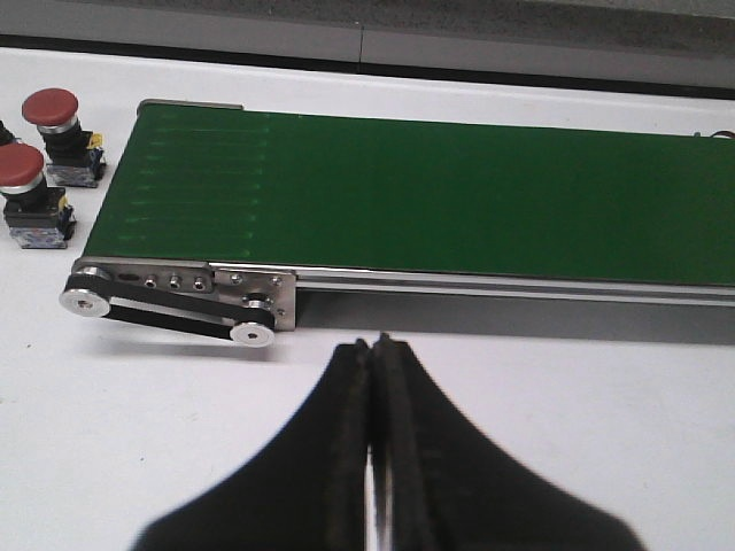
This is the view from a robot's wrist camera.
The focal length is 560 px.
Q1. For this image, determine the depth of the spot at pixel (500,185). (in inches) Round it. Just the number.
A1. 16

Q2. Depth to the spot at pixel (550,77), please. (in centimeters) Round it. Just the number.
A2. 61

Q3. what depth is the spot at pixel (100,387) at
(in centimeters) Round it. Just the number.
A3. 36

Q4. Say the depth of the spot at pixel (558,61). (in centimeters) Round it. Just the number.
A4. 59

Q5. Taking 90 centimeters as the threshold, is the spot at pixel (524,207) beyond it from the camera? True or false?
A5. False

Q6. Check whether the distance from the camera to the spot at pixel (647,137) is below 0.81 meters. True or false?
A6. True

